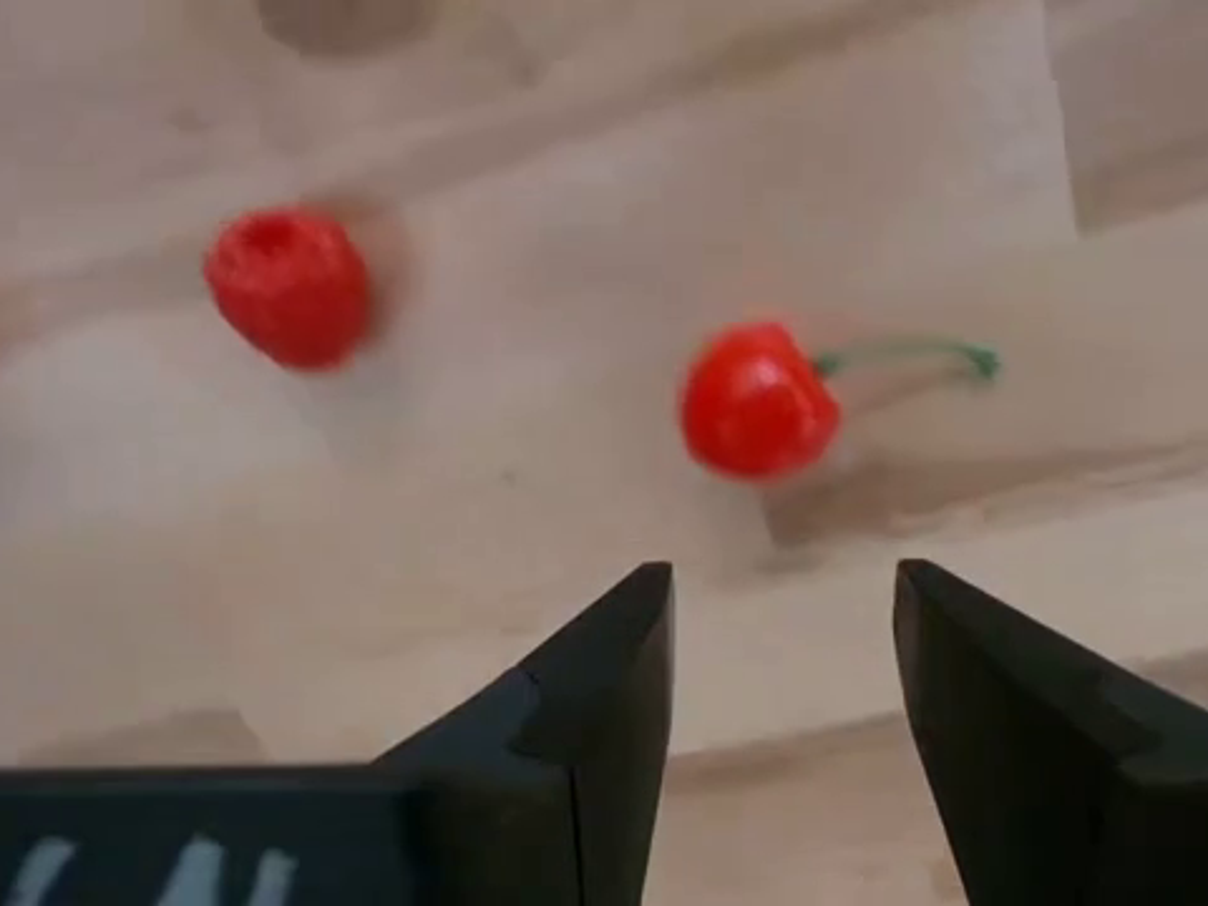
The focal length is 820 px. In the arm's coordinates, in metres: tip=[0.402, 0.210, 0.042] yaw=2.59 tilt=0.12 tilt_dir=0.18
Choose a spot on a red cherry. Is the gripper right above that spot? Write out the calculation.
Red cherry: at (756, 401)
Where the gripper would land: (799, 452)
Gap right in the image ~ -0.008 m
Gap up in the image ~ 0.016 m
Image right, in the arm's axes = (cos(yaw), sin(yaw)) = (cos(2.59), sin(2.59)) = (-0.852, 0.524)
Image up, in the arm's axes = (-sin(yaw), cos(yaw)) = (-0.524, -0.852)
Move = gap right * image right + gap up * image up = -0.008 * (-0.852, 0.524) + 0.016 * (-0.524, -0.852) = (-0.002, -0.018) m
New position = tip + move = (0.402, 0.210) + (-0.002, -0.018) = (0.400, 0.192) m
Length of the move = sqrt((-0.002)**2 + (-0.018)**2) = 0.018 m
Lined up (within 0.02 m)? 0.018 < 0.02, so yes
